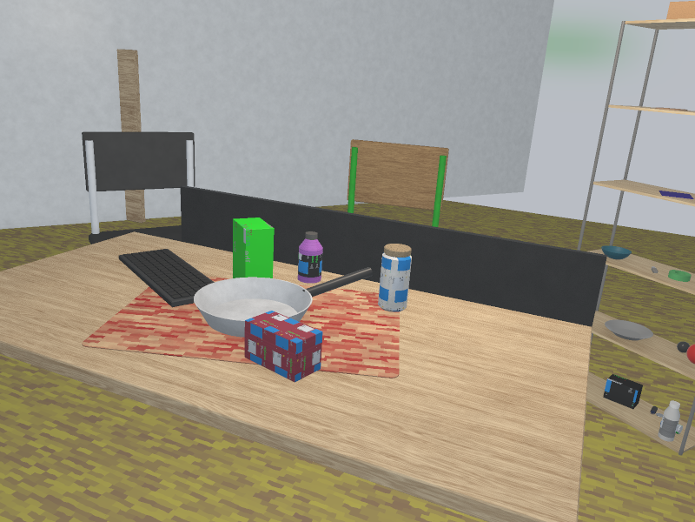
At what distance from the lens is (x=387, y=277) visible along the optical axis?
49.09 inches

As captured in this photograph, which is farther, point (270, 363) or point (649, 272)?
point (649, 272)

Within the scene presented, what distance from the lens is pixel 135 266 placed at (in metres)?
1.40

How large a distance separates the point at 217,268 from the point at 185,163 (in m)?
1.05

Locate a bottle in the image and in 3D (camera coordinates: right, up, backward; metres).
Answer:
(310, 259), at (-0.089, 0.003, -1.395)

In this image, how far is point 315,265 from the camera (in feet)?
4.61

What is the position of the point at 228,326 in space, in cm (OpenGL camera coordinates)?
(-22.4, -12.4, -108.8)

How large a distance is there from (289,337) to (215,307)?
1.072 ft

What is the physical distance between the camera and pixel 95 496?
1.55 m

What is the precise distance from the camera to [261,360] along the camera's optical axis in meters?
1.00

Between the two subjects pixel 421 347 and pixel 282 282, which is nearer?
pixel 421 347

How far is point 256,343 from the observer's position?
3.274 feet

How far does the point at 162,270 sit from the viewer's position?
1.38 metres

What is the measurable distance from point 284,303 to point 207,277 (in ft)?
0.73

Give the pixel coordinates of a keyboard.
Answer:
(167, 275)

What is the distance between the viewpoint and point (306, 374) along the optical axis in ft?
3.20

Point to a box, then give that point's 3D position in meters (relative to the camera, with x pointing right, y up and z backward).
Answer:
(283, 345), at (-0.106, -0.140, -0.955)

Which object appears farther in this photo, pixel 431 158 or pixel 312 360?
pixel 431 158

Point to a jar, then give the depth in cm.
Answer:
(394, 277), 124.0 cm

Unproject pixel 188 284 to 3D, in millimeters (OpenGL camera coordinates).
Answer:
(-359, -52, -1305)

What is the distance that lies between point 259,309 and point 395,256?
12.28 inches
